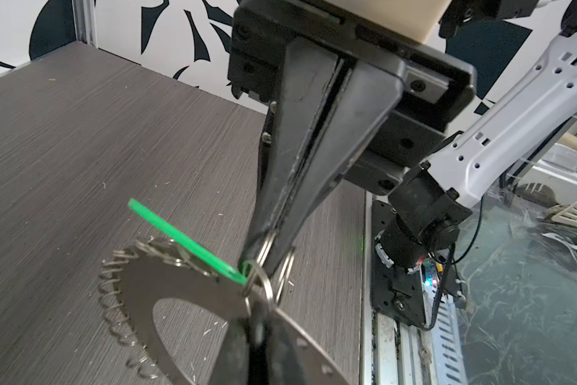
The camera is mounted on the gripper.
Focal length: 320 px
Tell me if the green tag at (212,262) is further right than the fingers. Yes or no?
No
